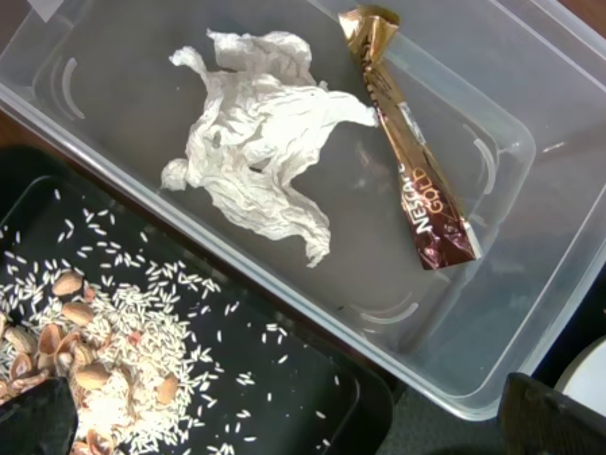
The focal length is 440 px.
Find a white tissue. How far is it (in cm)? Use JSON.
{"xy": [261, 130], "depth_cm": 24.7}
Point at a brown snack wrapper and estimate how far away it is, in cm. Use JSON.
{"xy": [444, 238], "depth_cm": 27.1}
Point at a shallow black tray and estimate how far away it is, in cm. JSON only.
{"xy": [3, 201], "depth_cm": 26.7}
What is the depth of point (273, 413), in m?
0.280
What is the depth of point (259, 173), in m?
0.257
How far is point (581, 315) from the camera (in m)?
0.306
